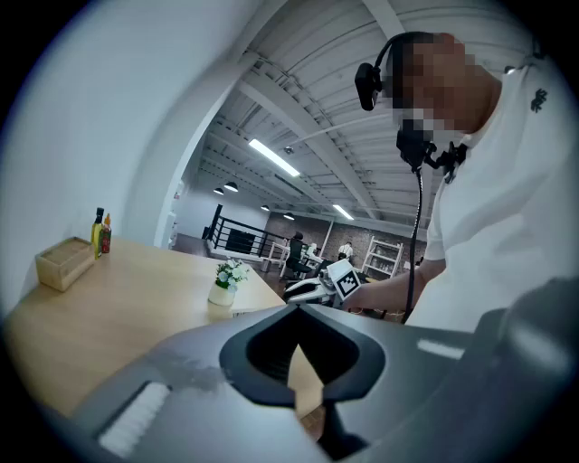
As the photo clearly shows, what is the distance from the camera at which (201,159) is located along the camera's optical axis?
13.349ft

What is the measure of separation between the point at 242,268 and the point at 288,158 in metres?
3.43

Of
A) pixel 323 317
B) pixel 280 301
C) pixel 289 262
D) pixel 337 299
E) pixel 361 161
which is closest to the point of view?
pixel 323 317

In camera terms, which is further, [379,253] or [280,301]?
[379,253]

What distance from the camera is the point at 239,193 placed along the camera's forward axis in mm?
4550

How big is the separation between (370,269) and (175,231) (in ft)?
17.52

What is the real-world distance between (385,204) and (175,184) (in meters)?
4.76

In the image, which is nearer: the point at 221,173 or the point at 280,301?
the point at 280,301

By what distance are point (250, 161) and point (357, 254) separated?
4.61 m

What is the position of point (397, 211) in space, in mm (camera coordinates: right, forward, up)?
(3251, 3621, 729)

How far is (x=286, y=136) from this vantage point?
246.5 centimetres

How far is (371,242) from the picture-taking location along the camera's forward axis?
13.273ft

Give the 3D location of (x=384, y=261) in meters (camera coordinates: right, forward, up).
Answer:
(2.834, 3.719, -0.841)

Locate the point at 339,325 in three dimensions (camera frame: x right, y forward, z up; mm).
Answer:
(28, 71, -55)

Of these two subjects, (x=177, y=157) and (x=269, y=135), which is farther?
(x=269, y=135)

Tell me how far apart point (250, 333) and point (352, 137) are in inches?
109.47

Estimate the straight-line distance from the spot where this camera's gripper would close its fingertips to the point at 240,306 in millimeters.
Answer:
547

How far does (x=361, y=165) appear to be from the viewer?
2.56 meters

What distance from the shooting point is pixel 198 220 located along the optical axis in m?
4.28

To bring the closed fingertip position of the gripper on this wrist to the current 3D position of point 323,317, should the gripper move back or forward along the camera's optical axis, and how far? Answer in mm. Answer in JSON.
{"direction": "back", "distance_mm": 26}

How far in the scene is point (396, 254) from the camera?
355.6cm

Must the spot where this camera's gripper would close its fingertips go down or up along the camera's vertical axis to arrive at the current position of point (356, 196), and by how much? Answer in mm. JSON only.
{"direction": "up", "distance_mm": 1048}

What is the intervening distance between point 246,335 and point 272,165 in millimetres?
4181

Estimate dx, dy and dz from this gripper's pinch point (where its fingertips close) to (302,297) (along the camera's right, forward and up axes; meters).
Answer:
(0.017, 0.219, -0.108)

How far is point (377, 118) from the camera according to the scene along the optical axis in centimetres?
111.0

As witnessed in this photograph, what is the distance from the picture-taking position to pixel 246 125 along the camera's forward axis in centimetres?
240.7

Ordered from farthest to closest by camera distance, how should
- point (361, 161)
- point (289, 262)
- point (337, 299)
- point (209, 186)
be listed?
point (209, 186), point (289, 262), point (361, 161), point (337, 299)
